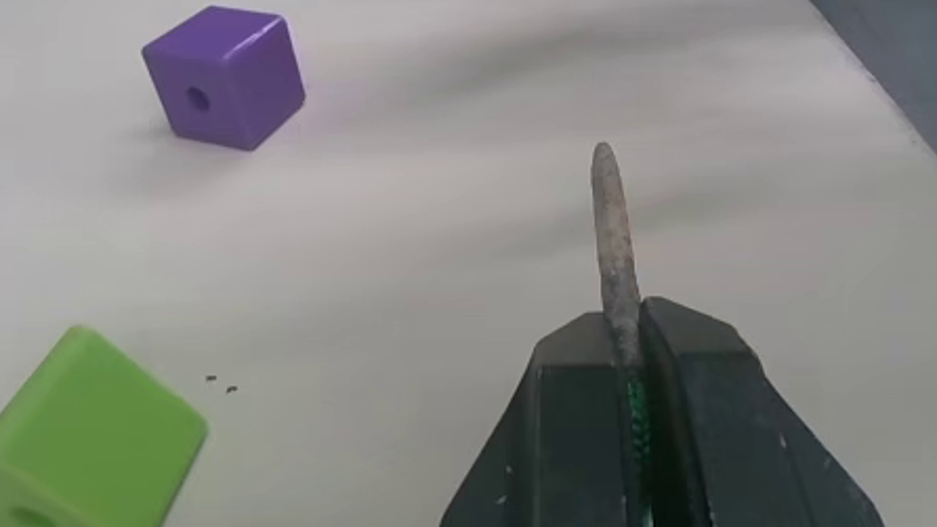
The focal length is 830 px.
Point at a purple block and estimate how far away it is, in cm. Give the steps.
Position in the image: (223, 70)
Edge pixels: (203, 12), (258, 146)
Size in the image = √((258 - 203)² + (146 - 12)²) = 145 px
Actual size ≈ 4.1 cm
Depth = focal length × actual size / size in the image = 830 × 4.1 / 145 = 23.5 cm
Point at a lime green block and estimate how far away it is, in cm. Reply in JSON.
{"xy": [78, 469], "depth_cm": 13.3}
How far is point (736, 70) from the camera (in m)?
0.253
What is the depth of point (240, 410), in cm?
16.4
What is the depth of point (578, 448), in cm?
7.0
